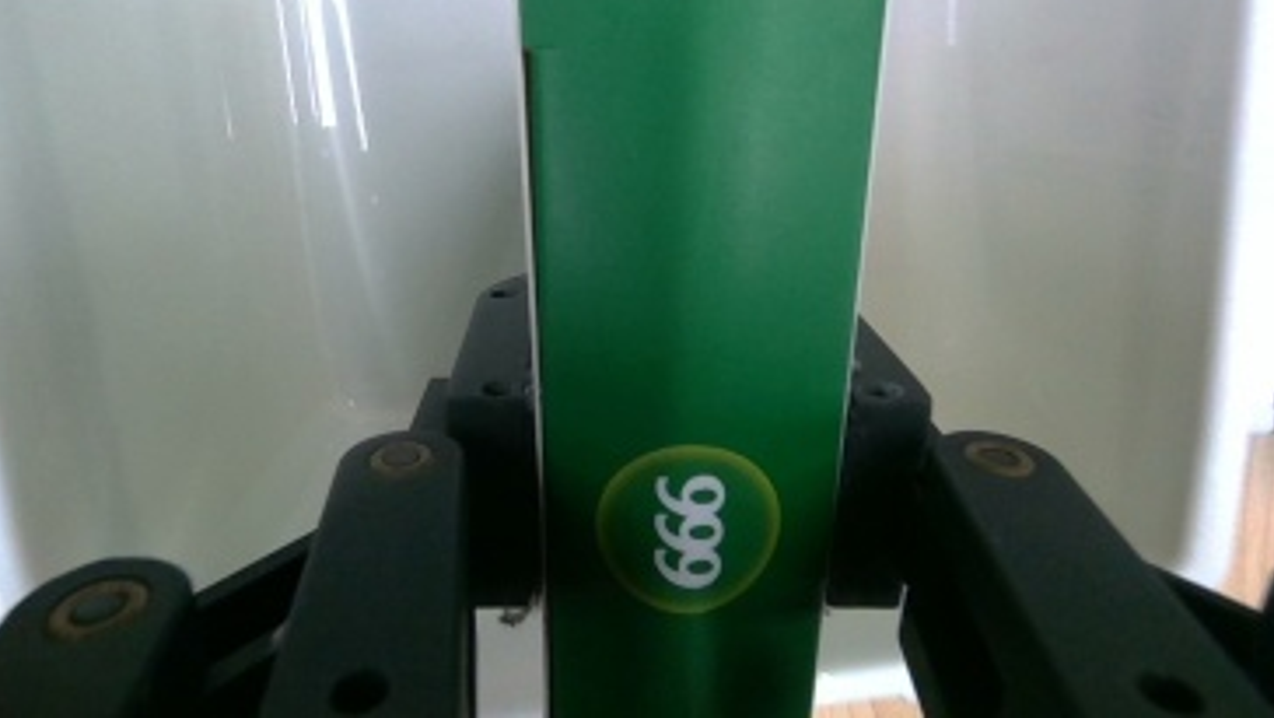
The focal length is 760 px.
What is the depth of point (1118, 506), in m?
0.248
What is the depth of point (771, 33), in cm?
6.2
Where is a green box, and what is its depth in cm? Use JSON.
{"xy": [701, 64], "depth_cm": 6.3}
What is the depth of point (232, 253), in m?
0.215
